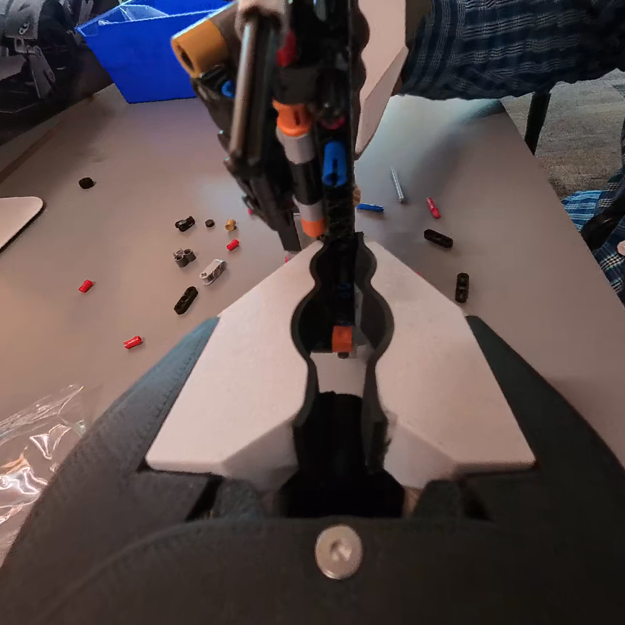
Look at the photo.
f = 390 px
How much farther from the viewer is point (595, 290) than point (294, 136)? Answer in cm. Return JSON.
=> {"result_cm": 14.2}
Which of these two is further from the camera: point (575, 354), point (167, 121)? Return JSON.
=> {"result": "point (167, 121)"}
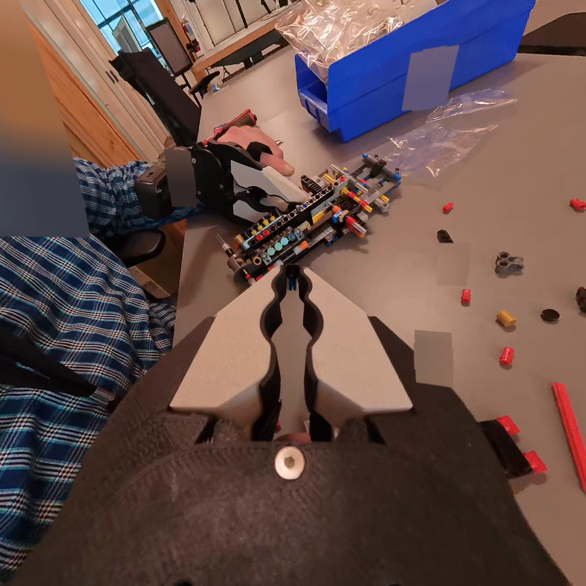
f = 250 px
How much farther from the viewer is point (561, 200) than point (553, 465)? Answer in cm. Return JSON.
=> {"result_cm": 8.1}
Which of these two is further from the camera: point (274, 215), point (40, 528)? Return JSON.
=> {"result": "point (274, 215)"}
